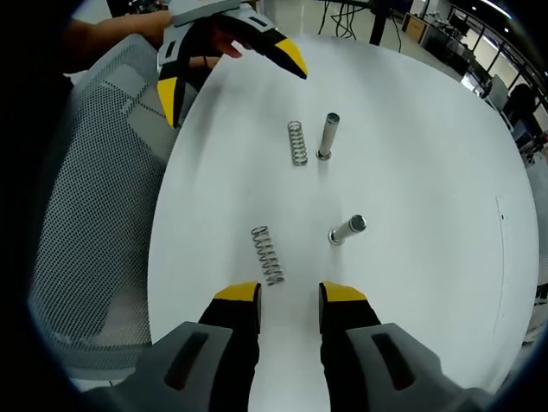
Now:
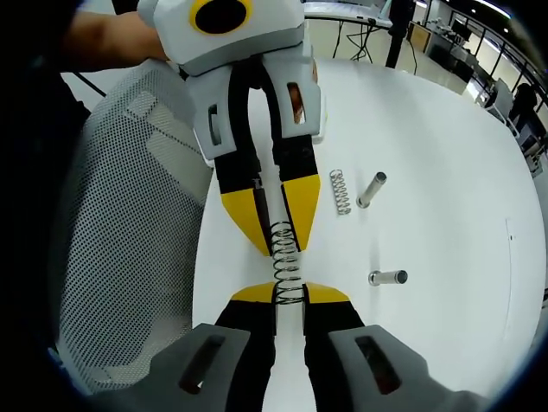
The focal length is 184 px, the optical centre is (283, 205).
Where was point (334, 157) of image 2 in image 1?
[295, 113]
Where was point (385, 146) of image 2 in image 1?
[353, 106]
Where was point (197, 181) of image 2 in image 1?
[166, 145]
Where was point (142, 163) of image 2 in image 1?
[114, 126]
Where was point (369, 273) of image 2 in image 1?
[329, 230]
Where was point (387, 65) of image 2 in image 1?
[371, 42]
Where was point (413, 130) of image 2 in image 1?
[388, 95]
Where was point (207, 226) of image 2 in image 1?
[166, 182]
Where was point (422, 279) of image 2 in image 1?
[396, 242]
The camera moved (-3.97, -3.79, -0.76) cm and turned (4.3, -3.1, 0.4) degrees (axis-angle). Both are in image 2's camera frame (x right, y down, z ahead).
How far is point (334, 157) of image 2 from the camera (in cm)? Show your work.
In image 1: (295, 113)
Lens distortion: too large to triangulate
Depth ≈ 23.0 cm
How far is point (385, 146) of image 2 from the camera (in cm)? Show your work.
In image 1: (353, 106)
Lens distortion: too large to triangulate
Depth ≈ 23.2 cm
